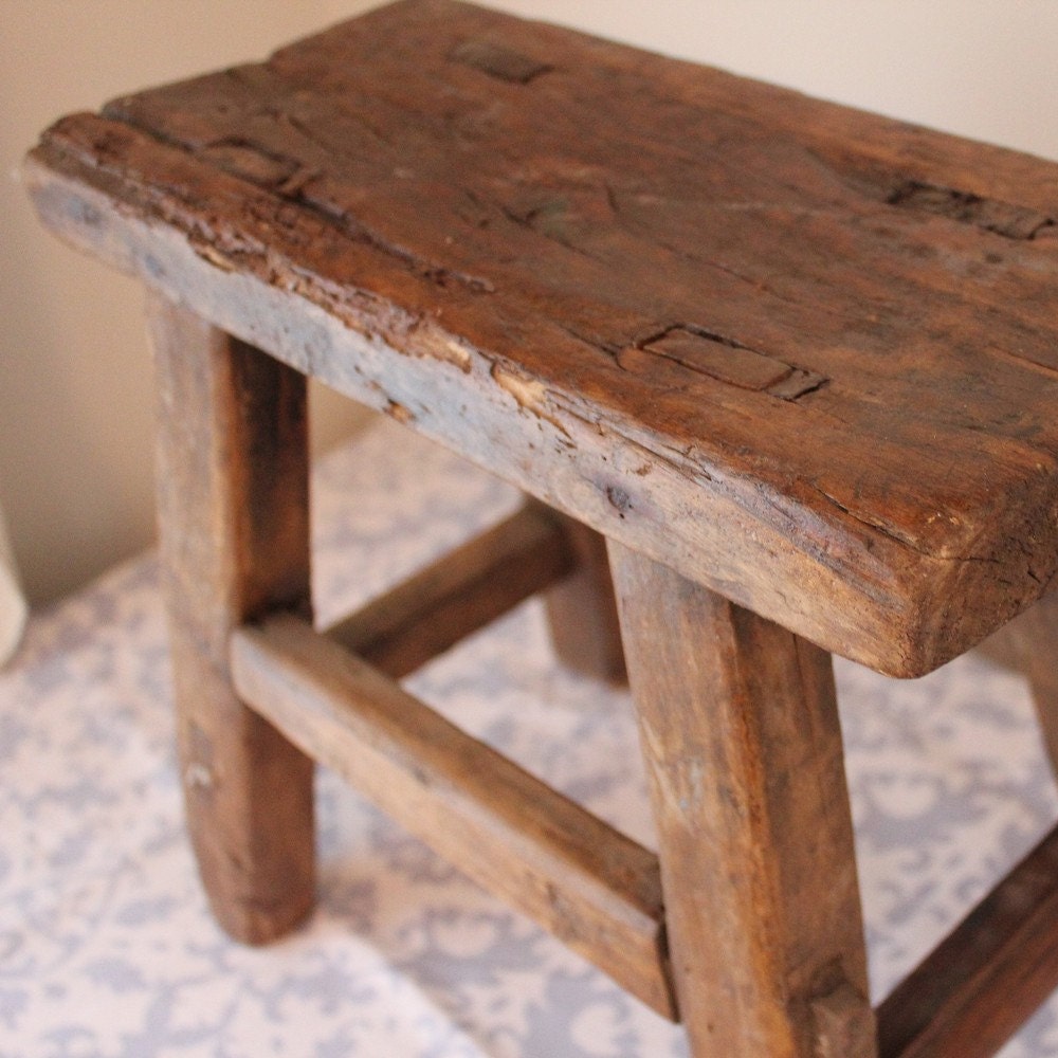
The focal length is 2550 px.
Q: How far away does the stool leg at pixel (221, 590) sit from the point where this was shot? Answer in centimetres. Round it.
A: Depth: 82 cm.
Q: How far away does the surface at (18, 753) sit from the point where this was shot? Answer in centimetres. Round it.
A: Depth: 98 cm.
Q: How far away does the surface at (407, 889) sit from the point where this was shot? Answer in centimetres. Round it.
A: Depth: 91 cm.
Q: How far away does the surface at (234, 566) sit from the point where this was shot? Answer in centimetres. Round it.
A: Depth: 81 cm.
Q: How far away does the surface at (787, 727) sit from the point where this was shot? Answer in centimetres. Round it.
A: Depth: 67 cm.
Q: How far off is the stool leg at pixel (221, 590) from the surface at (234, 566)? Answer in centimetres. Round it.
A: 1 cm or so.
